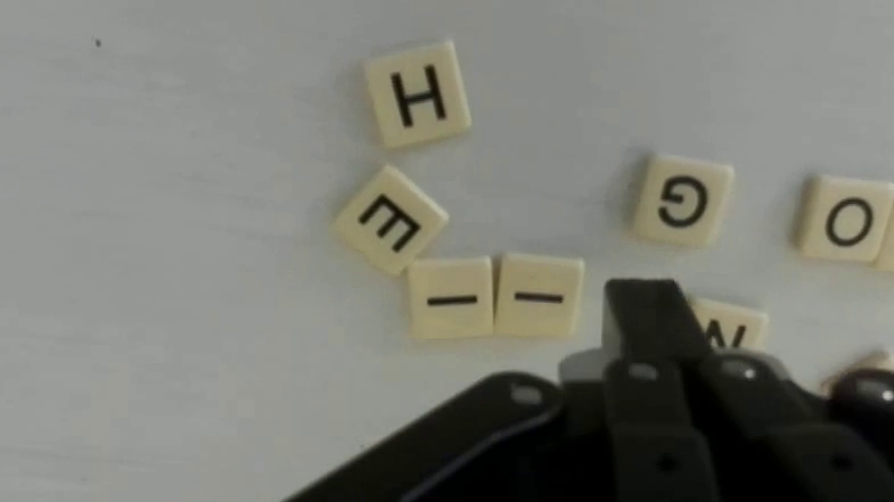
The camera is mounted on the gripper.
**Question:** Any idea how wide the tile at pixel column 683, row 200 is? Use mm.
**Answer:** 20 mm.

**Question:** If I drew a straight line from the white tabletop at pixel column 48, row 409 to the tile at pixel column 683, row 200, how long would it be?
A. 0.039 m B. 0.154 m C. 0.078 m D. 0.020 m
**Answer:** B

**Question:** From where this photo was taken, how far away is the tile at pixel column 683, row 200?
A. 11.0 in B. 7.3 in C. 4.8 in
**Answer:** B

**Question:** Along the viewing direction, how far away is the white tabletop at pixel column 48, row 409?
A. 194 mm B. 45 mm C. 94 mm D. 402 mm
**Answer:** A

